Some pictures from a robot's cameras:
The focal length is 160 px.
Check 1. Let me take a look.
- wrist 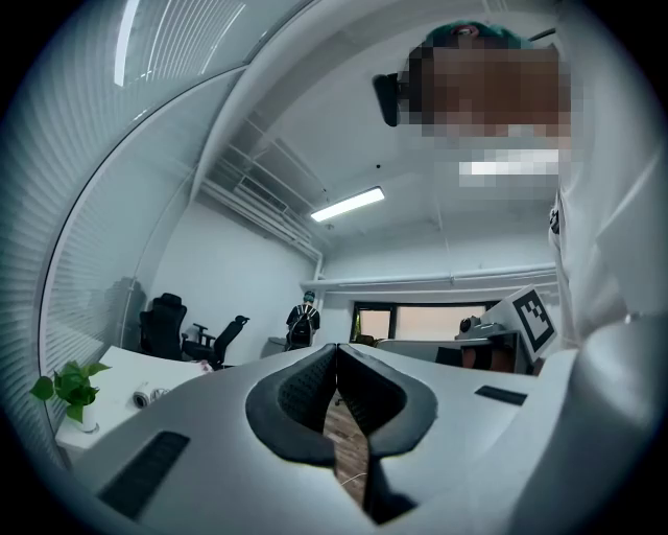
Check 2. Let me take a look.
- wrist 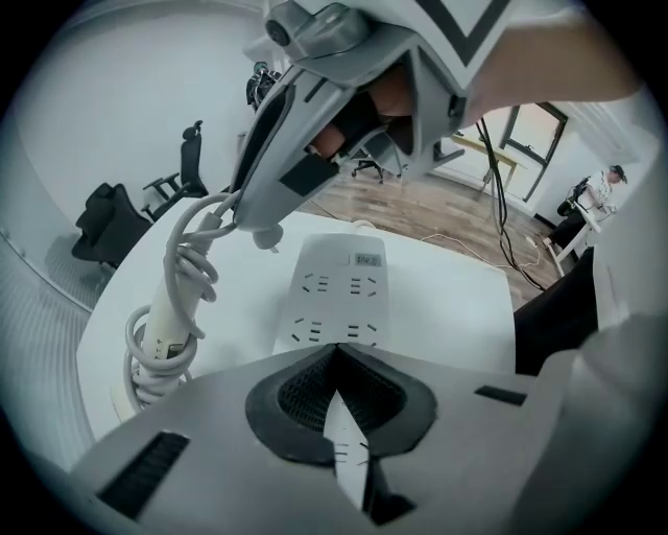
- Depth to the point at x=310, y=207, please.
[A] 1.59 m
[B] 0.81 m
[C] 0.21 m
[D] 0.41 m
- [A] 1.59 m
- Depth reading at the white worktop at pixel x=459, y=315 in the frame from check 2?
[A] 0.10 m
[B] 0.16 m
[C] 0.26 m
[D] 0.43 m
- [B] 0.16 m
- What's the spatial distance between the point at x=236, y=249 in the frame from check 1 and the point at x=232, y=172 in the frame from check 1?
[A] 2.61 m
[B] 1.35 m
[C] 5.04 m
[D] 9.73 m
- [B] 1.35 m
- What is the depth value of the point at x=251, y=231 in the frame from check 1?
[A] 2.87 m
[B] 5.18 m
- [A] 2.87 m
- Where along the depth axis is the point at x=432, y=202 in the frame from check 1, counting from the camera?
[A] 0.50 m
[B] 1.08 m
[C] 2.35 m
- [C] 2.35 m
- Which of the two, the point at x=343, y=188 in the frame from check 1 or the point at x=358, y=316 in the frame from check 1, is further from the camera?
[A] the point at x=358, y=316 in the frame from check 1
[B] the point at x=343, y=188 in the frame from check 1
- [A] the point at x=358, y=316 in the frame from check 1
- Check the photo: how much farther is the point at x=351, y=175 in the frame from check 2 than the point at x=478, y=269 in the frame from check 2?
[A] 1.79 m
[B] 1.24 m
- [A] 1.79 m
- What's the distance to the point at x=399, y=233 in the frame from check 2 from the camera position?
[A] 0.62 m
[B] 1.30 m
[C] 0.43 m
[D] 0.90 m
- [B] 1.30 m
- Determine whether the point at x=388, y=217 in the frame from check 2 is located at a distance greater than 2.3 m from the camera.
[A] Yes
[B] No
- [B] No
